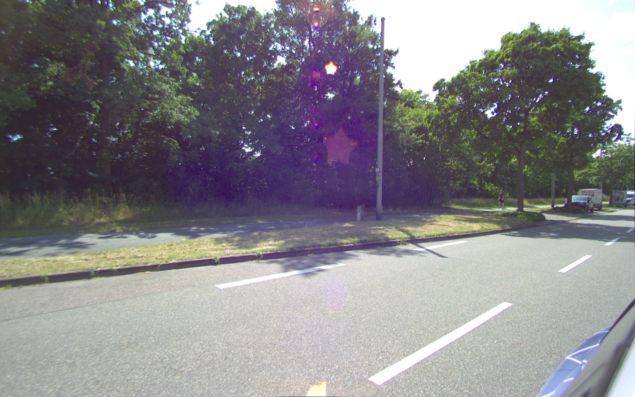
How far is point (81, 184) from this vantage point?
1632 centimetres

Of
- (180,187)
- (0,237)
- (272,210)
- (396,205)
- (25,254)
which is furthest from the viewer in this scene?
(396,205)

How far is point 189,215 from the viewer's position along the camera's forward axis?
14.2 meters

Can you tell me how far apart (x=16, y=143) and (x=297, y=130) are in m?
12.9

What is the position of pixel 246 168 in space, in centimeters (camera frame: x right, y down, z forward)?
(-409, -158, 2029)

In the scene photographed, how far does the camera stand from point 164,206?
1744 cm

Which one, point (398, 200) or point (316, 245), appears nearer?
point (316, 245)

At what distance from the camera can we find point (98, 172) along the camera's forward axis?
17.2 meters

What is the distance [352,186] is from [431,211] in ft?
19.7

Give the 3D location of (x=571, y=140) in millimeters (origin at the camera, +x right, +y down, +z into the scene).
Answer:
(22776, -4642, 28988)

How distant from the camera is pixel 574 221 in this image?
19.7m

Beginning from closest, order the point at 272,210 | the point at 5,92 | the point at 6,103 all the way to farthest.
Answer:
the point at 6,103 < the point at 5,92 < the point at 272,210

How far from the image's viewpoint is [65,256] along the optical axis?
690cm

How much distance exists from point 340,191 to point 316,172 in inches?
100

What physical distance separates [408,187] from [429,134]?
5359mm

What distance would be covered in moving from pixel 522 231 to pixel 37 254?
16920 millimetres

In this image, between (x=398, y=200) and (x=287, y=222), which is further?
(x=398, y=200)

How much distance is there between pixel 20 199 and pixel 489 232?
19.5m

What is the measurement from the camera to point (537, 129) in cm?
1932

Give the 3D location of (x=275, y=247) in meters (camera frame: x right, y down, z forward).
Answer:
(-0.97, 1.29, 8.34)

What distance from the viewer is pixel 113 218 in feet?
41.4

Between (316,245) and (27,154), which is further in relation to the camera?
(27,154)

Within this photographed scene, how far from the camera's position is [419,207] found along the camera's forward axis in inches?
1038
